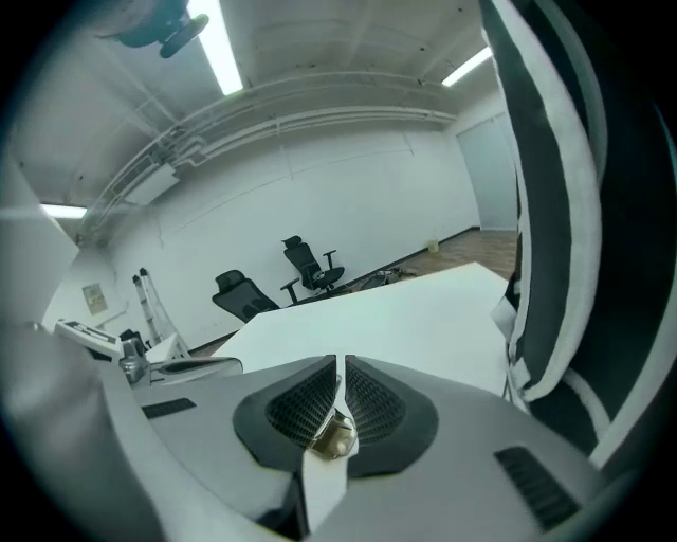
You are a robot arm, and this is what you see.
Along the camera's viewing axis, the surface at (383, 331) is 0.34 metres out.
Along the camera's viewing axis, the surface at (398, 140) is 2.52 metres out.
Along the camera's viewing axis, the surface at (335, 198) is 2.48 metres out.
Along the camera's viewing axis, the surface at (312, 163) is 2.28 metres out.
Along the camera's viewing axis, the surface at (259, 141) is 1.99 metres out.
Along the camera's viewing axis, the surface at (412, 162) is 2.66 metres out.
